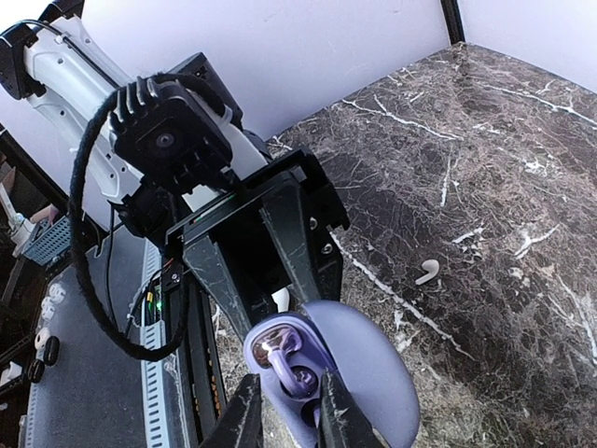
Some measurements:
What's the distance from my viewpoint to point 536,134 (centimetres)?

34.7 centimetres

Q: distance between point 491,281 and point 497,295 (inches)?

0.7 inches

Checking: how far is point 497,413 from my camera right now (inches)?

7.6 inches

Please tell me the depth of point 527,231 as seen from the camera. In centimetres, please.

27.9 centimetres

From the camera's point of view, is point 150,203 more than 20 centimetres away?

yes

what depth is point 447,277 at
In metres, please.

0.296 metres

